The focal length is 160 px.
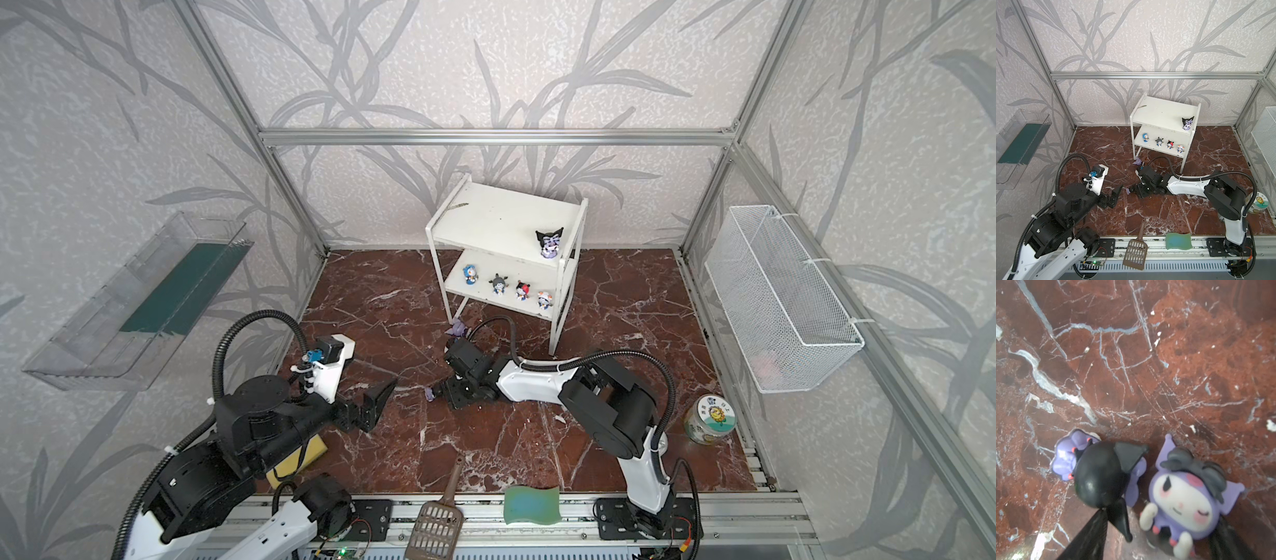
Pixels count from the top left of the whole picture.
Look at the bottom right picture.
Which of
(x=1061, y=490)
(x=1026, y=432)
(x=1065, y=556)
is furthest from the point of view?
(x=1026, y=432)

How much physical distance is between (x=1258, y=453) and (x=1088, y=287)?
170mm

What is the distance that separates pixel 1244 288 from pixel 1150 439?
103mm

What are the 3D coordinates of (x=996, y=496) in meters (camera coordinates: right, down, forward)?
(-0.134, 0.070, 0.177)

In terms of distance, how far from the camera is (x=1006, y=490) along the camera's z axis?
171mm

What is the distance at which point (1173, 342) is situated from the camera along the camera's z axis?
10.8cm

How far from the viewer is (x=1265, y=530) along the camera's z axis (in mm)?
79

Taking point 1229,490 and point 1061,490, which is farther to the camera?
point 1061,490

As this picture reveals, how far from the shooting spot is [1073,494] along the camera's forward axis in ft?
0.446

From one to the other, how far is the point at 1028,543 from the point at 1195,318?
216mm

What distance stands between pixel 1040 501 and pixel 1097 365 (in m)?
0.118

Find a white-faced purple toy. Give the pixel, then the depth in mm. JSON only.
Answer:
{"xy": [1182, 503], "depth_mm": 70}

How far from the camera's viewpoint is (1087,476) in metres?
0.093

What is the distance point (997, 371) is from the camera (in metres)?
0.187

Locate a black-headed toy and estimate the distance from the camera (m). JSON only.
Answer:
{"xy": [1100, 478], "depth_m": 0.091}

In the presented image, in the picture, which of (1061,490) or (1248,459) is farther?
(1061,490)

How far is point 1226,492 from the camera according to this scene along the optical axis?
79mm

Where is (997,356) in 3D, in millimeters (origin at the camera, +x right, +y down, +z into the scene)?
(-141, -62, 189)

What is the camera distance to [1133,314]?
122 millimetres
